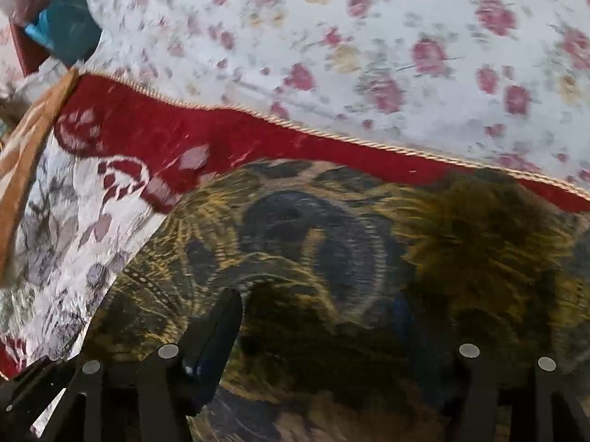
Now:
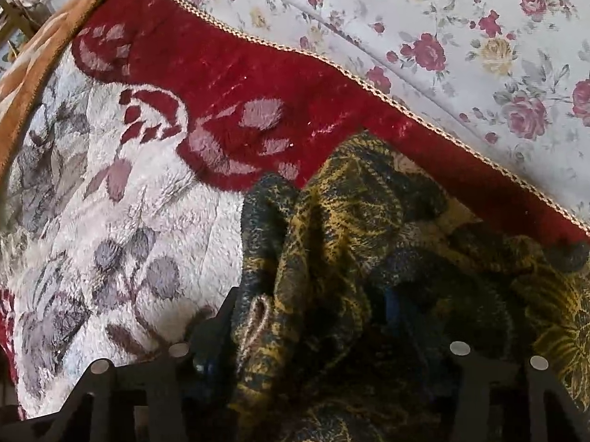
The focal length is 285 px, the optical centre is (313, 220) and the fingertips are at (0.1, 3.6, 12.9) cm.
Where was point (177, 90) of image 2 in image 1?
[140, 156]
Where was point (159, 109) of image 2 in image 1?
[129, 173]
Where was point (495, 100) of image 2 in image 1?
[356, 93]
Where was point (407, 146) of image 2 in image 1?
[302, 153]
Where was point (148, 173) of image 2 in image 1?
[122, 215]
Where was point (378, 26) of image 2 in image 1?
[265, 70]
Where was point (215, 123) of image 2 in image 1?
[164, 172]
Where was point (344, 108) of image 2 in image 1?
[254, 139]
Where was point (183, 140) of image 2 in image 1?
[144, 188]
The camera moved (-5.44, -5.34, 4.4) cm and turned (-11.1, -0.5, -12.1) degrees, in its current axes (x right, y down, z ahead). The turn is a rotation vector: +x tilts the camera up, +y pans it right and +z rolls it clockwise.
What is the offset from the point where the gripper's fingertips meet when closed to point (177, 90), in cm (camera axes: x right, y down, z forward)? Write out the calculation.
In image 1: (140, 156)
Lens distortion: large, but it has little effect on this depth
Corrected for the turn = (140, 156) rotated by (11.1, 0.5, 12.1) degrees = (154, 57)
Disparity in y = 57 - 90 = -33 px
Pixels from centre = 57 - 220 = -163 px
Depth = (focal length · move down - pixels from centre · move ahead) / disparity = (285 · (-5.34) - (-163) · 4.4) / (-33) = (-1521.9 - (-717.2)) / (-33) = -804.7 / (-33) = 24.4 cm
Right of the camera ≈ -13.8 cm
Down from the camera ≈ -13.3 cm
Offset = (right, down, depth) - fingertips = (-13.8, -13.3, 24.4) - (0.1, 3.6, 12.9) = (-13.9, -16.9, 11.5) cm
Would the fingertips close on that exact spot? no
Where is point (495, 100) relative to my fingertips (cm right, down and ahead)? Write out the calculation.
In image 1: (356, 93)
Lens distortion: too large to triangulate
Depth ≈ 14.2 cm
Right of the camera ≈ 11.6 cm
Down from the camera ≈ -7.6 cm
Offset = (right, down, depth) - fingertips = (11.6, -7.6, 14.2) - (0.1, 3.6, 12.9) = (11.5, -11.2, 1.3) cm
Would the fingertips close on that exact spot? no
